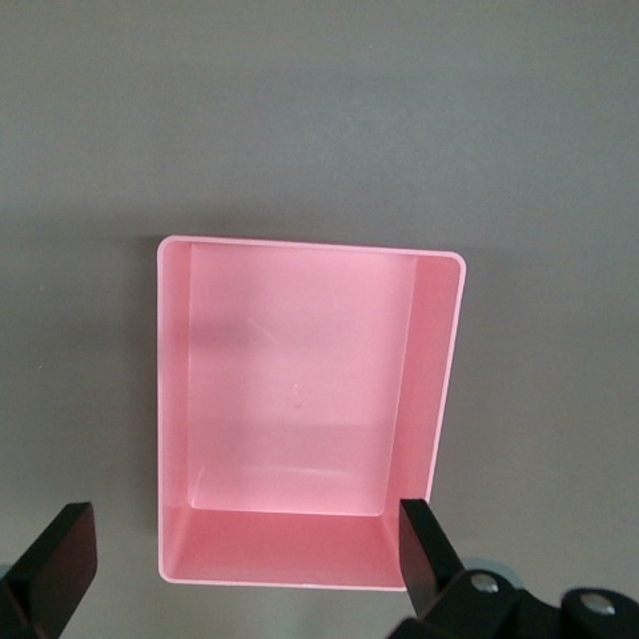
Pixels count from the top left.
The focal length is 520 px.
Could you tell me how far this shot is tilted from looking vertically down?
16 degrees

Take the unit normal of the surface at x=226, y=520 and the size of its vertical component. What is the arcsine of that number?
6 degrees

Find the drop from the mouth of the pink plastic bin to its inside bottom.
93 mm

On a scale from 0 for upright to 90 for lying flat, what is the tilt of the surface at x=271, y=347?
89 degrees

